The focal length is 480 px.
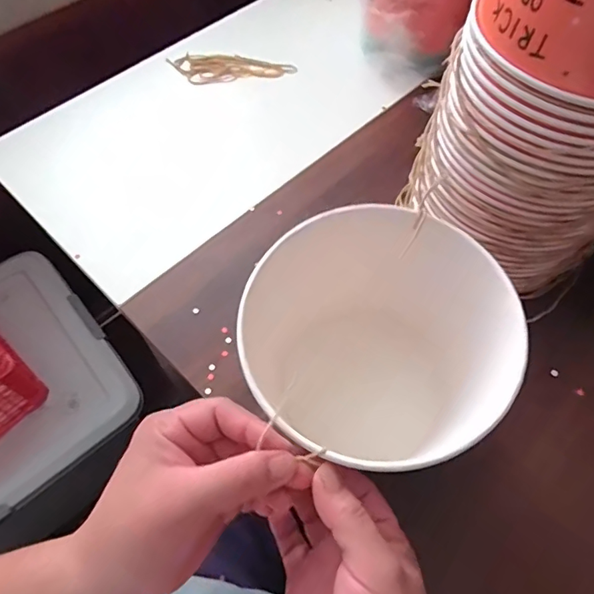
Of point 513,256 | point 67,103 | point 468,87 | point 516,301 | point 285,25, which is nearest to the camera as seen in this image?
point 516,301

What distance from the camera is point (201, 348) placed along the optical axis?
42.4 centimetres

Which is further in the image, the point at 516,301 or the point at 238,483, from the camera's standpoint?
the point at 516,301

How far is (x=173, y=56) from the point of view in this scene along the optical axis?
0.66 meters

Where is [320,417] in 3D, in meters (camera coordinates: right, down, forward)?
(0.017, 0.087, 0.344)

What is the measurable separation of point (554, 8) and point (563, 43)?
1.9 cm

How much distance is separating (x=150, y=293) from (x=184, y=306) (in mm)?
35

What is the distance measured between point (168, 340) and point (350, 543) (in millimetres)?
258

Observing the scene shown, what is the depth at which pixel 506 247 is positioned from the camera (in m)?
0.40

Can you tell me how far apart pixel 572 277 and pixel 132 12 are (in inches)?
33.70

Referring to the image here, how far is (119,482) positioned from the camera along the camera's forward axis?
238 mm

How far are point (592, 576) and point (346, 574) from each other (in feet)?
0.76

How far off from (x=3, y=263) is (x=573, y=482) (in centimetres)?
102.3

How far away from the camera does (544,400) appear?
1.317 feet

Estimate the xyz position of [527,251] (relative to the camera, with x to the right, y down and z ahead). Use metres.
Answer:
(0.191, -0.037, 0.397)

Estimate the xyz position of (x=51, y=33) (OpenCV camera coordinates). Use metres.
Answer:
(-0.398, -0.429, 0.776)

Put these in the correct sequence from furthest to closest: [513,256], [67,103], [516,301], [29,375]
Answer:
[29,375] → [67,103] → [513,256] → [516,301]

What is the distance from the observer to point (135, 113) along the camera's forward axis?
24.38 inches

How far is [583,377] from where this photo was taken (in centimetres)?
41.4

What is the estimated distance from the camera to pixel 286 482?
24.1 centimetres

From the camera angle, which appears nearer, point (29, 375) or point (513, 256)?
point (513, 256)

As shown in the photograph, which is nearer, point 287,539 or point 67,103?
point 287,539

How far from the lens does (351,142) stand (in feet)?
1.82
